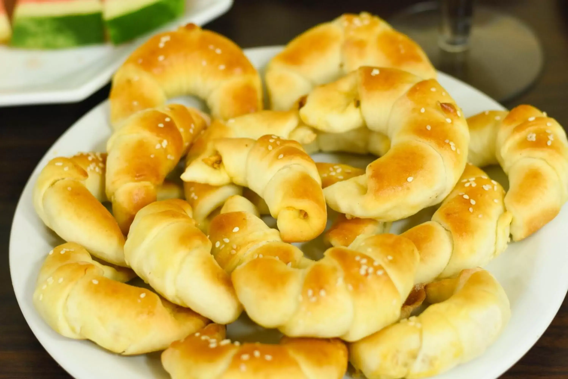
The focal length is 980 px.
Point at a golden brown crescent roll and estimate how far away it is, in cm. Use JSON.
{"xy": [314, 284], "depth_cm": 47.1}
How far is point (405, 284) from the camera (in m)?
0.487
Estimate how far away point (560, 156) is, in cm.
55.8
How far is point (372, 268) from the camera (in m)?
0.478
